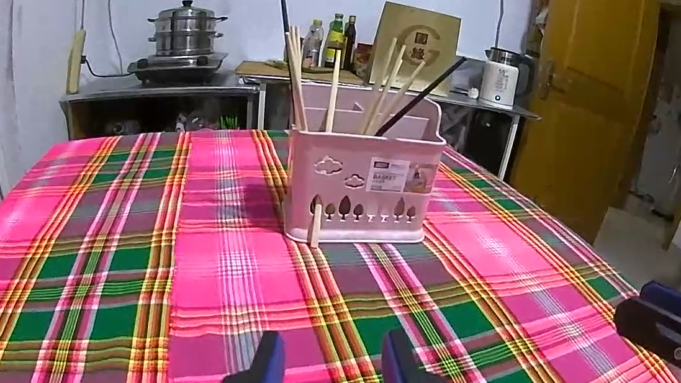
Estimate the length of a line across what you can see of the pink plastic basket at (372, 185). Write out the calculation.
Real size ~ 14.3 cm
Edges: (288, 161), (436, 172)
Size in the image = sqrt((436 - 288)**2 + (172 - 161)**2) = 148 px
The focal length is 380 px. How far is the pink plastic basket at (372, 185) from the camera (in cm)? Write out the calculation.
Depth = focal length * real size / size in the image = 380 * 14.3 / 148 = 36.7 cm
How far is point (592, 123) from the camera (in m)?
1.498
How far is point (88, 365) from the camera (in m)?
0.209
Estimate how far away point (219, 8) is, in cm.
138.4
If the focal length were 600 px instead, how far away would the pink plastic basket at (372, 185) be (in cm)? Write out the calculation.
Depth = focal length * real size / size in the image = 600 * 14.3 / 148 = 58.0 cm
